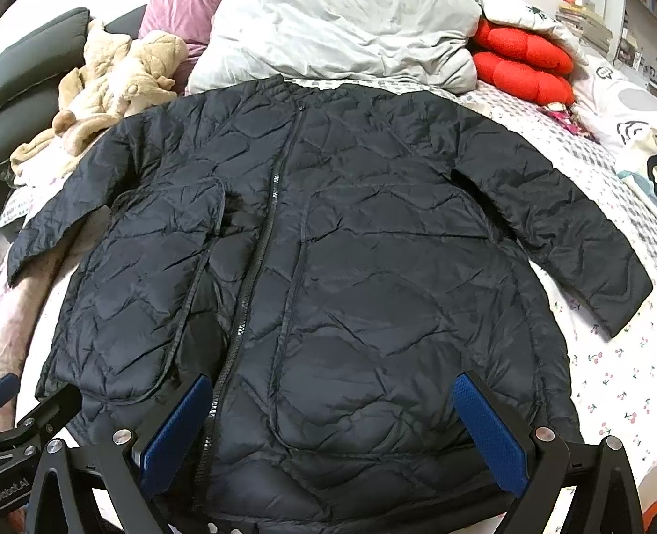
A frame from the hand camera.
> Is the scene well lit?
Yes, the scene is bright and evenly lit.
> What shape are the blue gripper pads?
Flat and roughly rectangular
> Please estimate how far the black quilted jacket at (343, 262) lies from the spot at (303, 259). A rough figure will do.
The segment joining the black quilted jacket at (343, 262) and the spot at (303, 259) has a length of 4 centimeters.
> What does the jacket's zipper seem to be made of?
Metal teeth on dark fabric tape
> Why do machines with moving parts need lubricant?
Lubricant reduces friction and wear between parts that rub together.
